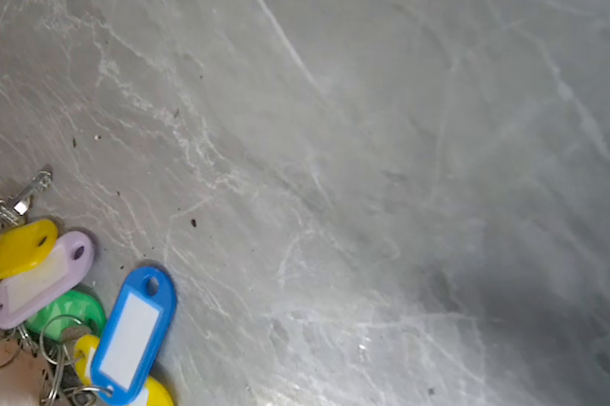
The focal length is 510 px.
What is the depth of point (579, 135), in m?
0.112
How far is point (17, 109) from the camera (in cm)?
21.3
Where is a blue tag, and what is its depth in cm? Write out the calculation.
Location: (139, 318)
Endpoints: (106, 400), (160, 268)
Size in the image = √((160 − 106)² + (400 − 268)²) = 143 px
Real size ≈ 4.9 cm
Depth = focal length × real size ÷ size in the image = 510 × 4.9 ÷ 143 = 17.5 cm
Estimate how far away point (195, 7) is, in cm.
16.1
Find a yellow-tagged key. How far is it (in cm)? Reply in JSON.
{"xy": [8, 255], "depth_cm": 20.4}
